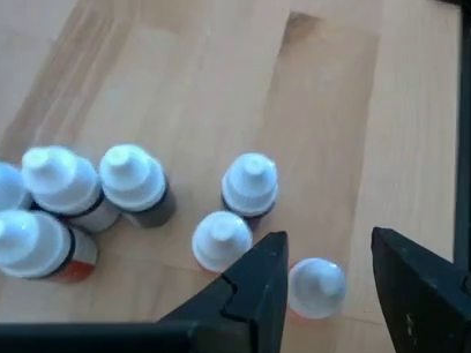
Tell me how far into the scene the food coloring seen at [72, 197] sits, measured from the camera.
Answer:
10.6 centimeters.
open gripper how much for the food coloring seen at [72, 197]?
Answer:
1.8 centimeters.
